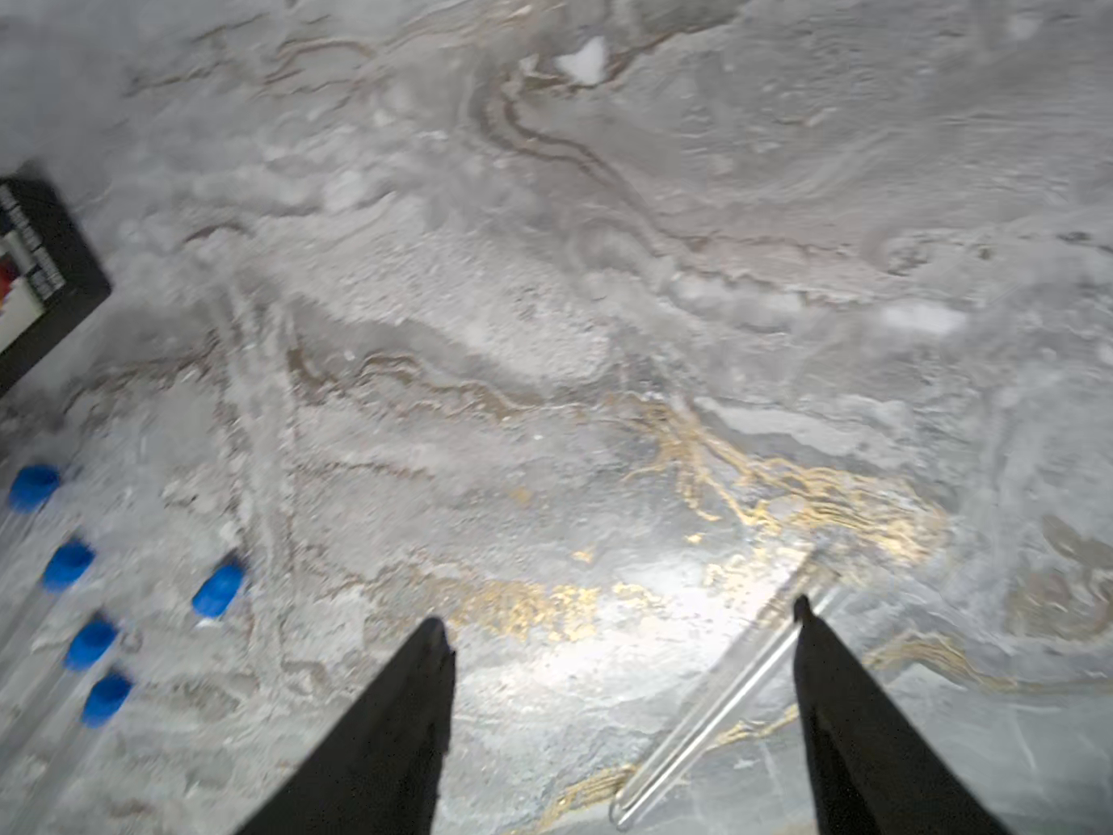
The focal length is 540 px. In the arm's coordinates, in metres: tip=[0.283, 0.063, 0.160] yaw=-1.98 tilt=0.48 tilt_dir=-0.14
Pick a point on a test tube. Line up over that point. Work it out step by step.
Test tube: at (765, 644)
Going straight down, the gripper lands at: (681, 463)
Gap right in the picture ≈ 0.038 m
Gap up in the picture ≈ -0.075 m
Picture right, in the arm's axes = (cos(yaw), sin(yaw)) = (cos(-1.98), sin(-1.98)) = (-0.398, -0.917)
Picture up, in the arm's axes = (-sin(yaw), cos(yaw)) = (0.917, -0.398)
Move = gap right * picture right + gap up * picture up = 0.038 * (-0.398, -0.917) + (-0.075) * (0.917, -0.398) = (-0.084, -0.005) m
New position = tip + move = (0.283, 0.063) + (-0.084, -0.005) = (0.199, 0.058) m
Distance to move = sqrt((-0.084)^2 + (-0.005)^2) = 0.084 m
Lined up before moving (within 0.02 m)? 0.084 >= 0.02, so no
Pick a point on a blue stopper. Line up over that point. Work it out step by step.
Blue stopper: at (108, 694)
Going straight down, the gripper lands at: (681, 463)
Gap right in the picture ≈ -0.303 m
Gap up in the picture ≈ -0.127 m
Picture right, in the arm's axes = (cos(yaw), sin(yaw)) = (cos(-1.98), sin(-1.98)) = (-0.398, -0.917)
Picture up, in the arm's axes = (-sin(yaw), cos(yaw)) = (0.917, -0.398)
Move = gap right * picture right + gap up * picture up = -0.303 * (-0.398, -0.917) + (-0.127) * (0.917, -0.398) = (0.004, 0.328) m
New position = tip + move = (0.283, 0.063) + (0.004, 0.328) = (0.287, 0.391) m
Distance to move = sqrt(0.004^2 + 0.328^2) = 0.328 m
Lined up before moving (within 0.02 m)? 0.328 >= 0.02, so no
